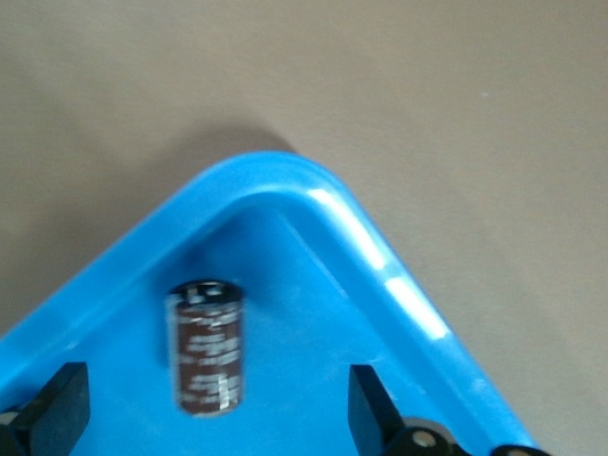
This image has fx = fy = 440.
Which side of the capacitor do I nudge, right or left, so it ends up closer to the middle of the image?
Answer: Left
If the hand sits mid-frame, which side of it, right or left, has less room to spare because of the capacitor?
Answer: Left
